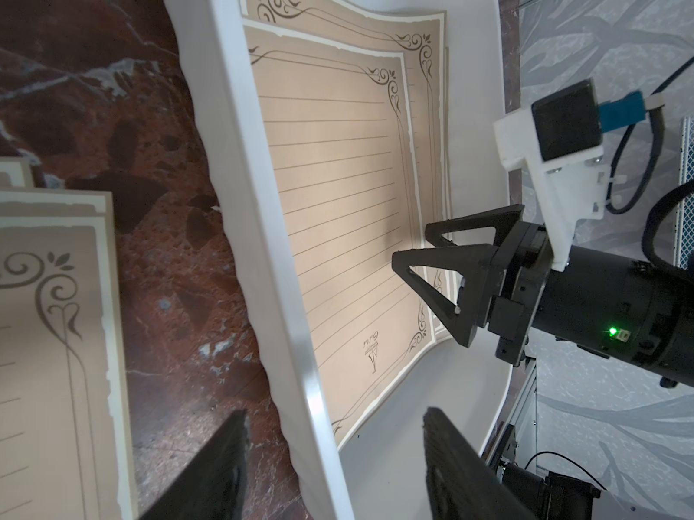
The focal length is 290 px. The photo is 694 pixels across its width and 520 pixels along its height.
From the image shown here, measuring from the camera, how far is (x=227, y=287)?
0.501 ft

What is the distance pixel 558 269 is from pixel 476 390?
154mm

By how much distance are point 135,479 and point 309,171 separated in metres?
0.17

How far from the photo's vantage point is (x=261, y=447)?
0.17 metres

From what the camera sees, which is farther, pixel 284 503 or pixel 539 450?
pixel 539 450

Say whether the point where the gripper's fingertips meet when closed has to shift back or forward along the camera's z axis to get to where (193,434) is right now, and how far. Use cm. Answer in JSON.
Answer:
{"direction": "forward", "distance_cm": 4.7}

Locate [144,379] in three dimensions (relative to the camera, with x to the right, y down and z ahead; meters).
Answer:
(-0.090, 0.050, 0.126)

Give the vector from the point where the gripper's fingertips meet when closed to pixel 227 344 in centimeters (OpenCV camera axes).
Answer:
(-6.1, -0.8, 5.8)

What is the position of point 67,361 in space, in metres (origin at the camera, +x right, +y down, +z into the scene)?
(-0.105, 0.036, 0.106)

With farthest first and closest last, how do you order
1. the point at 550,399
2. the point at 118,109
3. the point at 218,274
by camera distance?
the point at 550,399
the point at 218,274
the point at 118,109

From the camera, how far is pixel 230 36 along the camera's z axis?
0.08 m

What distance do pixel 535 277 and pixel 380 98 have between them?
0.544 ft

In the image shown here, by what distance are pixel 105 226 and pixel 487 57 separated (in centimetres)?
28.4

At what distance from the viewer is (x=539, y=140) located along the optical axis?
0.17 metres

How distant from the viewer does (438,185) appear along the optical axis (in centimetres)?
29.0

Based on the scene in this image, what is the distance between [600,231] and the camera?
1.947ft

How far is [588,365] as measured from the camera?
656 millimetres

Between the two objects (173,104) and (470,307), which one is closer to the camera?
(173,104)

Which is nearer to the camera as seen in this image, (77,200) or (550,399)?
(77,200)

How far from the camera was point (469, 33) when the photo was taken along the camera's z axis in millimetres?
241

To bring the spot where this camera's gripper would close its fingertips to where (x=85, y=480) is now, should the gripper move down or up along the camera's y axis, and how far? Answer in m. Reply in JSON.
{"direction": "down", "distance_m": 0.031}

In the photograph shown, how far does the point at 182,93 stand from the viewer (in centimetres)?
13.3

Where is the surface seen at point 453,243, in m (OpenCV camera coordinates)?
(0.098, -0.014, 0.273)

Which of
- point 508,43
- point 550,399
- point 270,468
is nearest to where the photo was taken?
point 270,468

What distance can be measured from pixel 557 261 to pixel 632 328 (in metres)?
0.05

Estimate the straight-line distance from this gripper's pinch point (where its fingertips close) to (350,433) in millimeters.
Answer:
149

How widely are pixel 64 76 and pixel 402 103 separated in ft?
0.73
